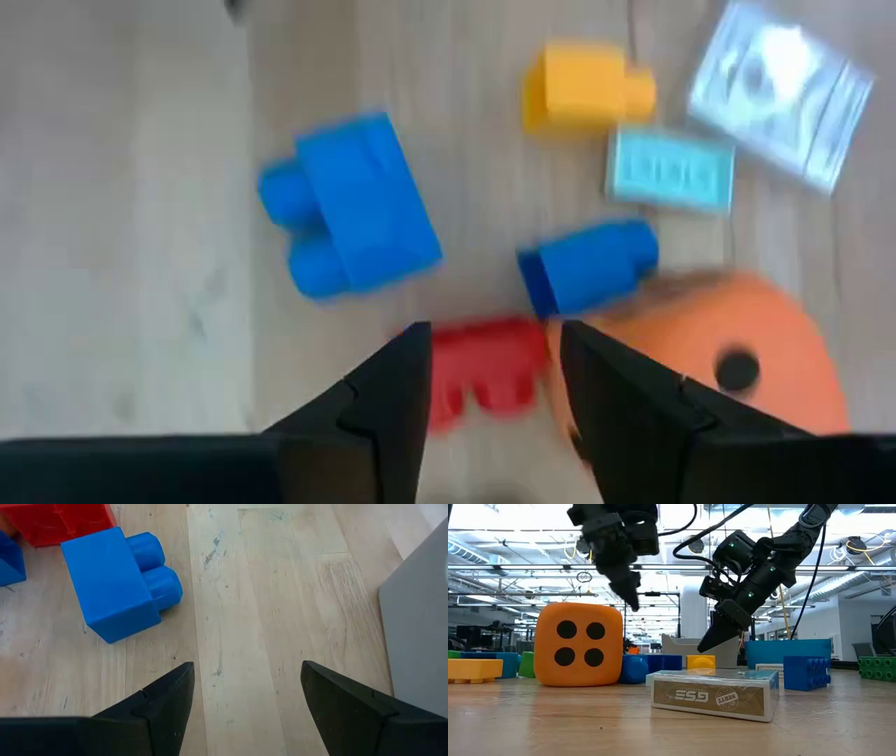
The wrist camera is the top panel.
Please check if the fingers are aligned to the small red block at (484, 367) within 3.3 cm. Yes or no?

No

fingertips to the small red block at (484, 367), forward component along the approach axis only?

0.062 m

